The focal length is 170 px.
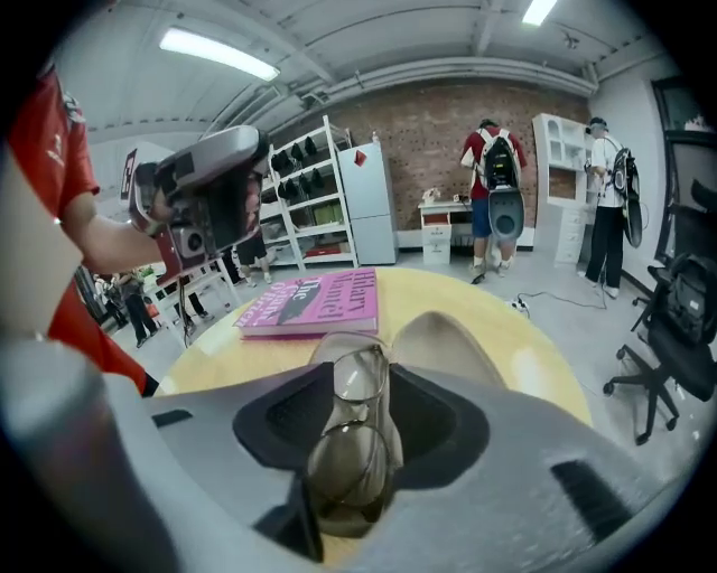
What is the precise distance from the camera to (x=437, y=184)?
202.3cm

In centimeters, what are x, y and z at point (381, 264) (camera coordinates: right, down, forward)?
(29.7, -23.5, 232.8)

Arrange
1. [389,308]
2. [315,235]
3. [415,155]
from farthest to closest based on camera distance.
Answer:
1. [315,235]
2. [415,155]
3. [389,308]

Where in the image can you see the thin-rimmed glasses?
[354,416]

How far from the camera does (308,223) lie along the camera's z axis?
112.06 inches

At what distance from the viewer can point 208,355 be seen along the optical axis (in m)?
0.226

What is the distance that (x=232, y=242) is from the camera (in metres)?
0.158

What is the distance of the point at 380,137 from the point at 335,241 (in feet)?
5.980

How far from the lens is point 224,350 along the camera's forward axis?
0.765 feet

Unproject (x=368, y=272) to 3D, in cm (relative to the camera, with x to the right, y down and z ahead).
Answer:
(1.5, -1.7, 32.5)

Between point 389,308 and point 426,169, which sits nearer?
point 389,308

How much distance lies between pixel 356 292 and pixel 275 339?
0.150m

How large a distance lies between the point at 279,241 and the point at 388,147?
2.367 m

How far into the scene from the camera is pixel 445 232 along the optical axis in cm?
161.4

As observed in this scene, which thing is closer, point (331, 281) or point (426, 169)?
point (331, 281)

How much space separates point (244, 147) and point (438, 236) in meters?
1.864

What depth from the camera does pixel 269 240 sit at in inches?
106.03

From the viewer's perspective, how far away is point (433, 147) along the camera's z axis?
1.797m
